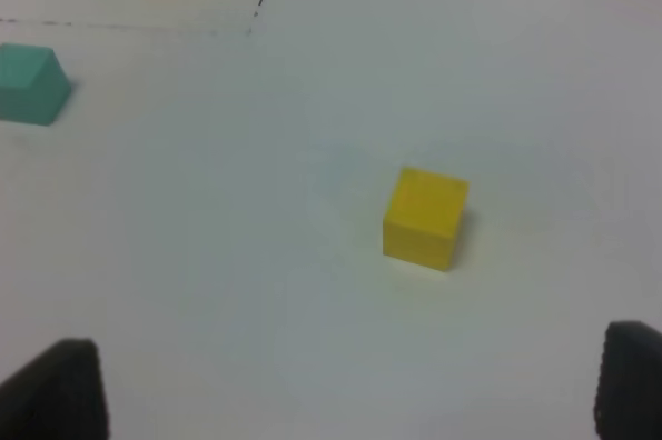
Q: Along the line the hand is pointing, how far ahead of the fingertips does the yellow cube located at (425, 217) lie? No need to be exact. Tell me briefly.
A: 24cm forward.
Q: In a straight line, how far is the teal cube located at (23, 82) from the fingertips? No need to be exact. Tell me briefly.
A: Looks like 40cm.
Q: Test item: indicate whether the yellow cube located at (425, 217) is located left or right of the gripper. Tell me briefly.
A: Right, that's it.
